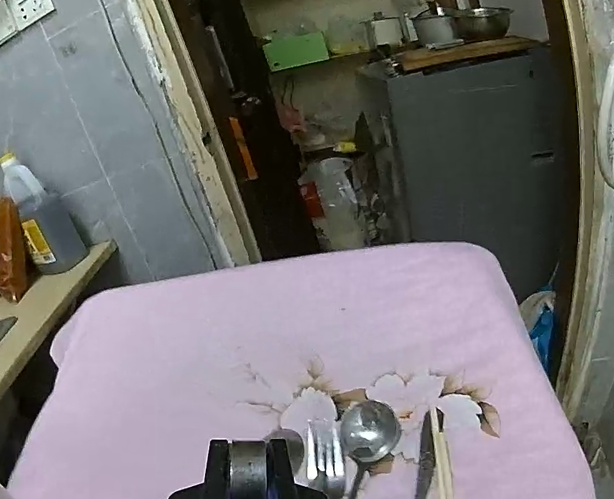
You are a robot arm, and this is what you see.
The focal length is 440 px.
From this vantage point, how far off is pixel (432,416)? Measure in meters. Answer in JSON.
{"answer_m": 0.300}
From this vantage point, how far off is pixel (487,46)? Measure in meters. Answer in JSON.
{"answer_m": 0.984}
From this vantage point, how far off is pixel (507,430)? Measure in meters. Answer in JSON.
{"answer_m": 0.272}
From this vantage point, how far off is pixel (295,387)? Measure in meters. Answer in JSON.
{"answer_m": 0.362}
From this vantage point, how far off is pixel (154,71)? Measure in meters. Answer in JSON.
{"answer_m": 0.665}
